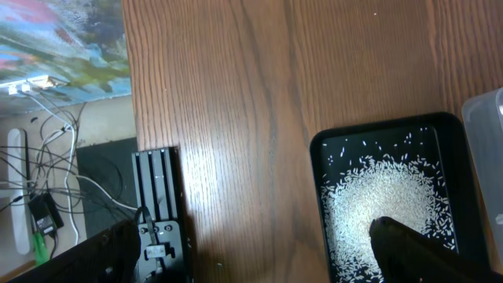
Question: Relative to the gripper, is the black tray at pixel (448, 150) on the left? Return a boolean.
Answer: False

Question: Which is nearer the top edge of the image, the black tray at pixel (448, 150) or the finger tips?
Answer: The black tray at pixel (448, 150).

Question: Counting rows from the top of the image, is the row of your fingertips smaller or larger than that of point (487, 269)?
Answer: Smaller.

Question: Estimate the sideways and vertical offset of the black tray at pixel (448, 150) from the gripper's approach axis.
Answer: Right by 0.253 m; down by 0.082 m.

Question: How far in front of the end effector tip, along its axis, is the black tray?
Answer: Approximately 0.220 m.

